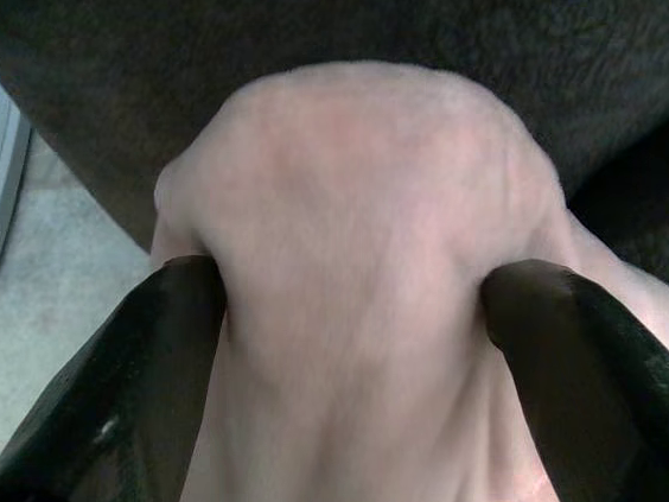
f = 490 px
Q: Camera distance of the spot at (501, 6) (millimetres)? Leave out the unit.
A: 88
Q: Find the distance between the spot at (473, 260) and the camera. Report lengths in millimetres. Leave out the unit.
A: 91
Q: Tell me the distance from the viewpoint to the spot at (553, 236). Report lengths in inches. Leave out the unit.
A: 4.0
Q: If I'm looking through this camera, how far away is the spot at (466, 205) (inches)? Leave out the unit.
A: 3.5
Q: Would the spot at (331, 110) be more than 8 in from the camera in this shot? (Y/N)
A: N.
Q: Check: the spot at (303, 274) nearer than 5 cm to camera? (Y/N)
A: N.
